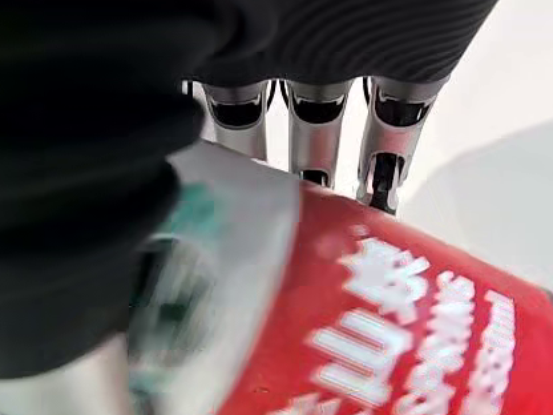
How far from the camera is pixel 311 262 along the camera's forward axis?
0.083m

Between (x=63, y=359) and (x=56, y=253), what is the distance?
0.073 feet

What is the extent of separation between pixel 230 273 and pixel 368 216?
0.114 ft

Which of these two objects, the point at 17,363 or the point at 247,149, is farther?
the point at 247,149

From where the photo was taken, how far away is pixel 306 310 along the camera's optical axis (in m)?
0.079

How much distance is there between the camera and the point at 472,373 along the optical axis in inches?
3.01

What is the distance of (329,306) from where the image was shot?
3.11 inches

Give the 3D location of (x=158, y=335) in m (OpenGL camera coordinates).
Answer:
(-0.023, -0.025, -0.078)

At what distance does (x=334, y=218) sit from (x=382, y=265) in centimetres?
1.4

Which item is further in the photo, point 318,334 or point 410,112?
point 410,112

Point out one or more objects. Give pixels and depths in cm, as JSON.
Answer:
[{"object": "red label", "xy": [404, 373], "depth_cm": 7.5}]

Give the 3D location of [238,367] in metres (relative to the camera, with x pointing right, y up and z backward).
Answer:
(-0.007, -0.030, -0.076)

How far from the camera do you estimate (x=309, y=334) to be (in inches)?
3.03

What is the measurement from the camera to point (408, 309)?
0.080 metres

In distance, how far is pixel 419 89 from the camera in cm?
9.2

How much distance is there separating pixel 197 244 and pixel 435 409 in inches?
2.17

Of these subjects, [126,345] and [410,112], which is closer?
[126,345]

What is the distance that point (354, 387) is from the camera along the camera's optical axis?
74mm
